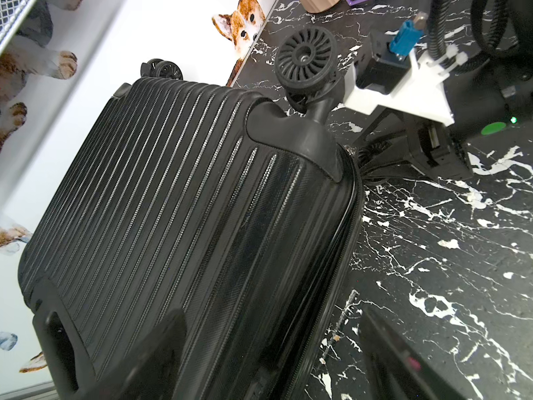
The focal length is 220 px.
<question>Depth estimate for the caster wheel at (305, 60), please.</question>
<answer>16.3 cm.</answer>
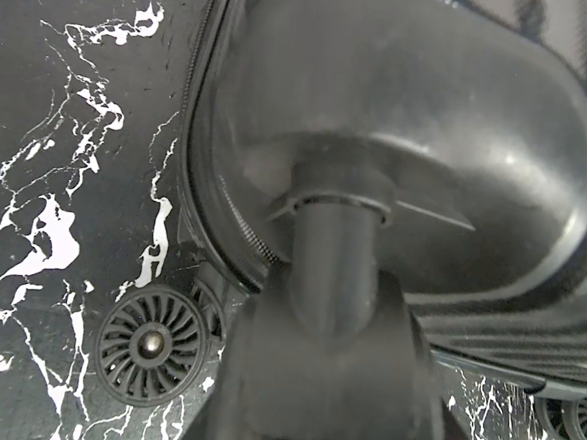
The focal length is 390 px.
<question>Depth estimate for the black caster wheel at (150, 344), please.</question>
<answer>22.2 cm.</answer>
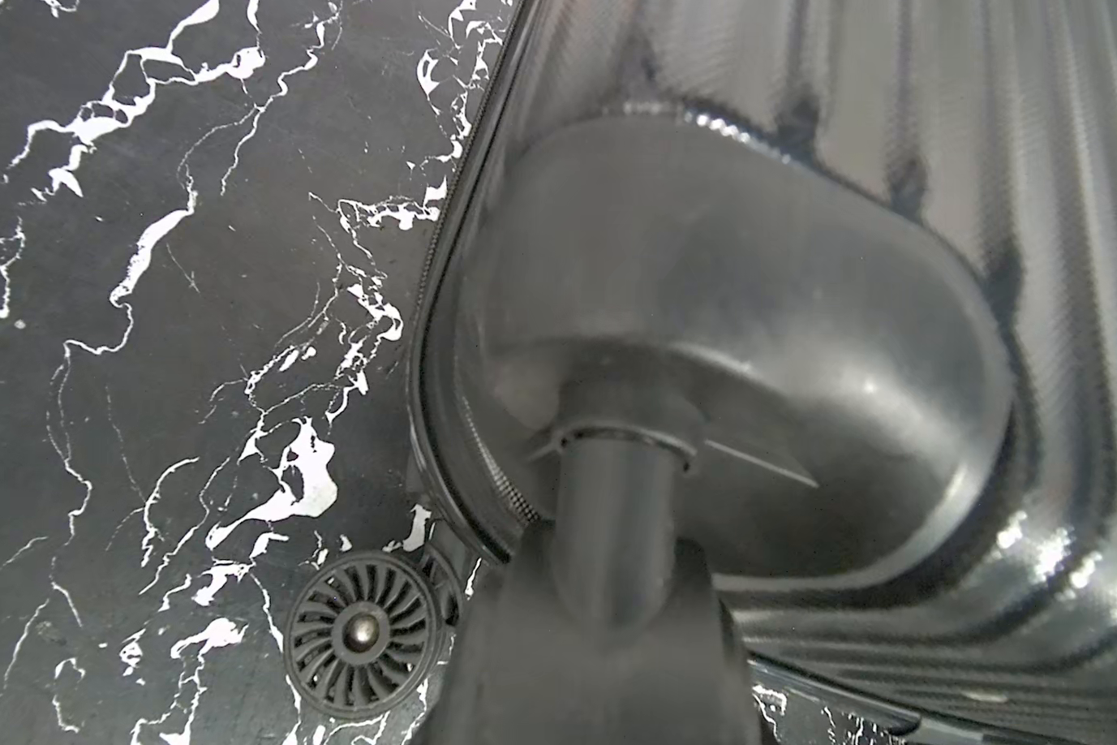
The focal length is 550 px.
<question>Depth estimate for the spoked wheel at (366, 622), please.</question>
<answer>22.3 cm.</answer>
